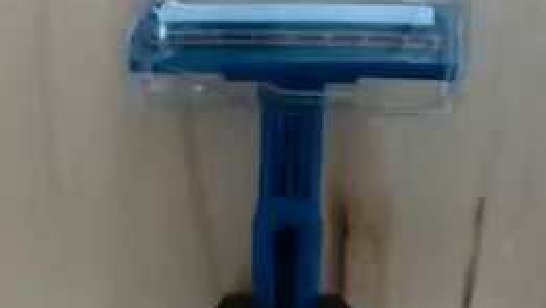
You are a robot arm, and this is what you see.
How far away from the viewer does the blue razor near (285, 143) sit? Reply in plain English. Measured from the camera, the blue razor near (285, 143) is 9.0 cm away.
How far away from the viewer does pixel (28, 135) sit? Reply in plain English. Measured from the camera, pixel (28, 135) is 9.3 cm away.
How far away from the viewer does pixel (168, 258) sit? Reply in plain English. Measured from the camera, pixel (168, 258) is 9.9 cm away.
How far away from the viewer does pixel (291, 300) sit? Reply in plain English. Measured from the camera, pixel (291, 300) is 9.3 cm away.
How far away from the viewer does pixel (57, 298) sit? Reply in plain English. Measured from the camera, pixel (57, 298) is 9.8 cm away.
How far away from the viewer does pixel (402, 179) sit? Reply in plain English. Measured from the camera, pixel (402, 179) is 10.0 cm away.
